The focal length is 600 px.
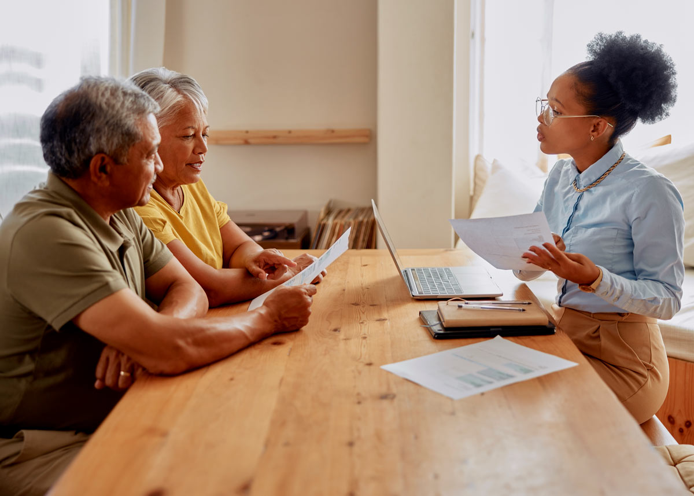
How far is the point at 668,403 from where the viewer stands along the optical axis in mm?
2139

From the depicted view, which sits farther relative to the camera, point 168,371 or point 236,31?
point 236,31

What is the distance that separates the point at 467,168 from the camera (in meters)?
3.76

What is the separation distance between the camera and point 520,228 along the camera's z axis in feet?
4.56

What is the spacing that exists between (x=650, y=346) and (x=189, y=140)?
1.38m

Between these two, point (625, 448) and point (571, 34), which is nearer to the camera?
point (625, 448)

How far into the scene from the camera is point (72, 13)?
9.68 ft

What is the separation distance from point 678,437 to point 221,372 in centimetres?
183

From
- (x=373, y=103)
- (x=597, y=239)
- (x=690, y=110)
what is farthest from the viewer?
(x=373, y=103)

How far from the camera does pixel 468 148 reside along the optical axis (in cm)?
373

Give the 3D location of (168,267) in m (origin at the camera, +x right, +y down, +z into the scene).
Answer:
(-0.44, 0.05, 1.48)

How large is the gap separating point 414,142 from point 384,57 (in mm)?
502

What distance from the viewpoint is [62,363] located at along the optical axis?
116cm

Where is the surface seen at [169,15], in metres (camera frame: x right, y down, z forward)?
(-1.10, -1.44, 3.71)

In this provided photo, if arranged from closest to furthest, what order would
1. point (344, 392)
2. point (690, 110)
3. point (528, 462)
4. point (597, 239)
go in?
1. point (528, 462)
2. point (344, 392)
3. point (597, 239)
4. point (690, 110)

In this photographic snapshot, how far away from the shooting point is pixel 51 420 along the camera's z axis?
3.84 ft

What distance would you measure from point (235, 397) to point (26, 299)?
1.36ft

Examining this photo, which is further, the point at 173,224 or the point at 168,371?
the point at 173,224

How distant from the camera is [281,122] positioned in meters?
3.81

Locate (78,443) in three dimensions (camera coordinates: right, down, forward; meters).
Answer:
(-0.53, 0.38, 1.17)

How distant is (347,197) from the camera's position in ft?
12.8

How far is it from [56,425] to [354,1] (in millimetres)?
3160

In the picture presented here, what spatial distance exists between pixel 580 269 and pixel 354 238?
7.22ft
